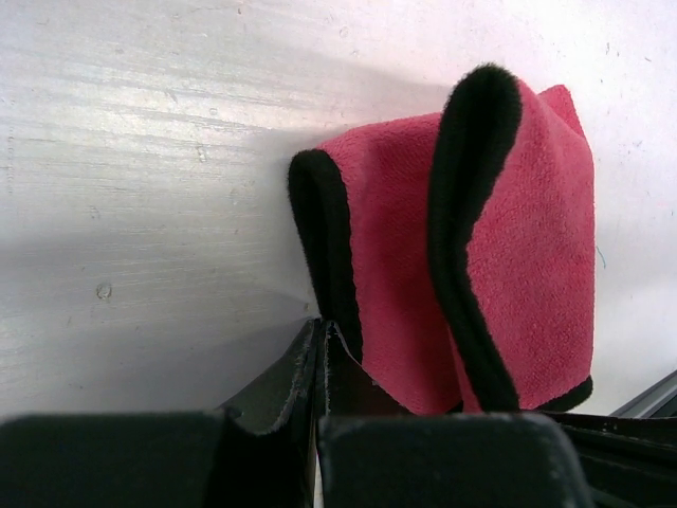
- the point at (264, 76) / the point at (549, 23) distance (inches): 6.7
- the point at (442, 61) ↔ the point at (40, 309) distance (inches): 6.6
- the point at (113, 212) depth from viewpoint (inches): 4.3
